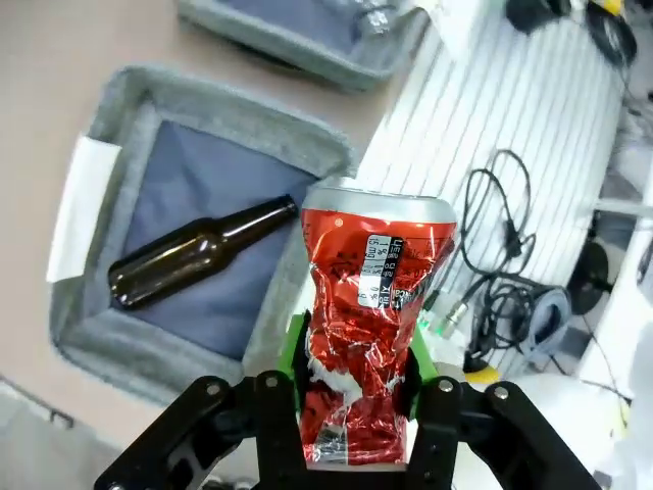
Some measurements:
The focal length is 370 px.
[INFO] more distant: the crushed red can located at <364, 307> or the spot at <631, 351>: the spot at <631, 351>
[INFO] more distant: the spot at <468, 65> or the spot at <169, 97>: the spot at <468, 65>
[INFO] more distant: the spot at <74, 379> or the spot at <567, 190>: the spot at <567, 190>
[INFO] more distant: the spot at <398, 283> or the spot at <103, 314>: the spot at <103, 314>
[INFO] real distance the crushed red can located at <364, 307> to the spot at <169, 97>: 30 centimeters
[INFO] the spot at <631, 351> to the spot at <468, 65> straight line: 64 centimeters
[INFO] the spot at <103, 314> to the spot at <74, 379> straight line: 12 centimeters
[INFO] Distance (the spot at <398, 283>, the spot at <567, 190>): 66 centimeters
